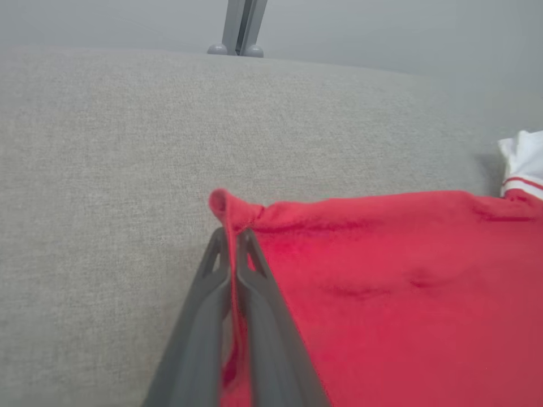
which nearer the point at column 11, row 255 or the point at column 282, row 173 - the point at column 11, row 255
the point at column 123, row 229 distance to camera - 5.7 inches
greater camera distance (the point at column 125, row 221, the point at column 157, row 91) - the point at column 157, row 91
the point at column 117, row 162-the point at column 184, row 26 closer to camera - the point at column 117, row 162
